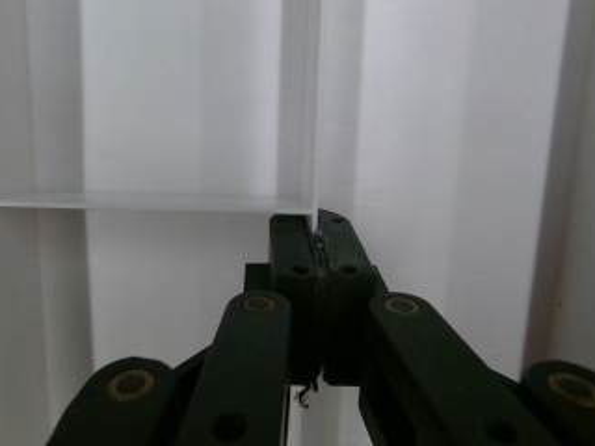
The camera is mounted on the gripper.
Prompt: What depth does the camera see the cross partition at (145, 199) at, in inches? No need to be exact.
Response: 4 in

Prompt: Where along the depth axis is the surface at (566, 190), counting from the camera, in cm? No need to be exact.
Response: 12 cm

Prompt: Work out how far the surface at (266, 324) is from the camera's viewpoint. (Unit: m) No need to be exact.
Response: 0.06 m

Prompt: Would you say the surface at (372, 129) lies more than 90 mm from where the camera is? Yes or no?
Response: yes

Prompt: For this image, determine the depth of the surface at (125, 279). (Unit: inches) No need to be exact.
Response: 4 in

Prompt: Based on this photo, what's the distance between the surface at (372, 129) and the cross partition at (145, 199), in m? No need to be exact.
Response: 0.06 m

